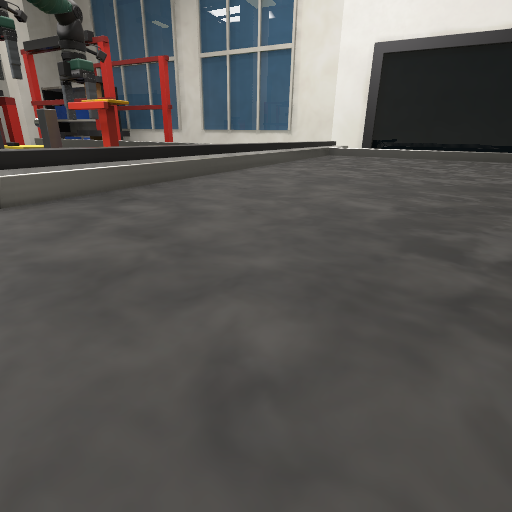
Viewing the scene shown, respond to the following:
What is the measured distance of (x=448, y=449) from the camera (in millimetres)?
77

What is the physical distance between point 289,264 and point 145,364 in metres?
0.10

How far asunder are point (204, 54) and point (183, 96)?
30.84 inches

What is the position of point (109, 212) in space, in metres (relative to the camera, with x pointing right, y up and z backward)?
(-0.137, 0.041, -0.300)

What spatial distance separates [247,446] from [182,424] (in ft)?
0.06

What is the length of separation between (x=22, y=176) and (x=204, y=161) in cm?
30.5

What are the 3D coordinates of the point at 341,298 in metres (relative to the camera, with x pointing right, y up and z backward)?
(0.039, -0.020, -0.148)

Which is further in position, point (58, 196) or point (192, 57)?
point (192, 57)

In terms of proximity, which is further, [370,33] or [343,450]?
[370,33]

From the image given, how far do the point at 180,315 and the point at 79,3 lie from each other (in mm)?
8195

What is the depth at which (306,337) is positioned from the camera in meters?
0.12

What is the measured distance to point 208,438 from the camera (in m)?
0.08

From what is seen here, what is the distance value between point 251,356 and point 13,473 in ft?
0.21

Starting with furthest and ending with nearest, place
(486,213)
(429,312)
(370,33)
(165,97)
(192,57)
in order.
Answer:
(192,57) → (165,97) → (370,33) → (486,213) → (429,312)

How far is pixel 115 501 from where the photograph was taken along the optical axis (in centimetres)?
6.5

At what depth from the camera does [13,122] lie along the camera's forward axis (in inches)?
141.93

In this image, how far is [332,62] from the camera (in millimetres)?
4356

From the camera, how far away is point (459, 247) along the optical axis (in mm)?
220

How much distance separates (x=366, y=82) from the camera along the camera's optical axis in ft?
6.63

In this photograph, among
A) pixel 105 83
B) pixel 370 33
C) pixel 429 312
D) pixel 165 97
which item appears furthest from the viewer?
pixel 165 97

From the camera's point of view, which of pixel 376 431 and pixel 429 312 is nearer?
pixel 376 431

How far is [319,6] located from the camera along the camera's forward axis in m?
4.23

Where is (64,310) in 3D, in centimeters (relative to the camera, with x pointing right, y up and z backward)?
(-8.0, -2.3, -13.4)
